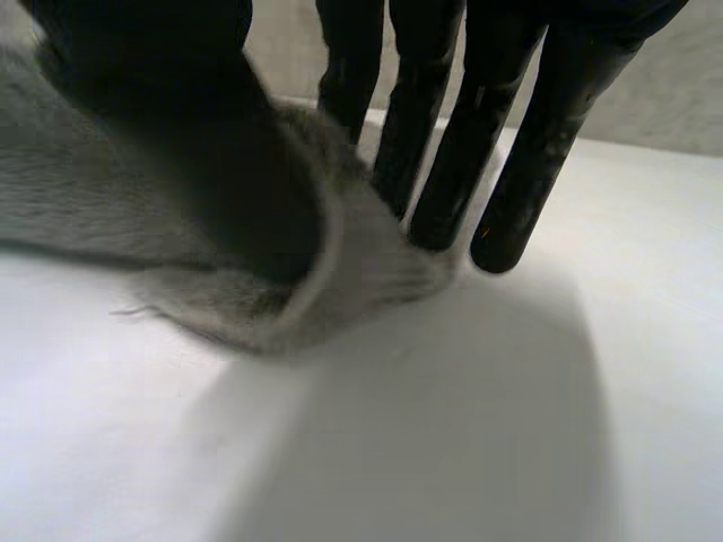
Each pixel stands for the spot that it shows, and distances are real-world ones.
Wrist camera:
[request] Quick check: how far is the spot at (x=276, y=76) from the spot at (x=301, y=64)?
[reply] 1.8 inches.
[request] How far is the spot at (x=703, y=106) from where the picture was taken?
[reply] 20.8 inches.
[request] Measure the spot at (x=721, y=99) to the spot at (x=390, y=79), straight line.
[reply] 15.9 inches.
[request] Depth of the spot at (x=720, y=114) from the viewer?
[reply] 20.8 inches.
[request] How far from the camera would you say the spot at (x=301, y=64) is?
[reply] 25.8 inches.
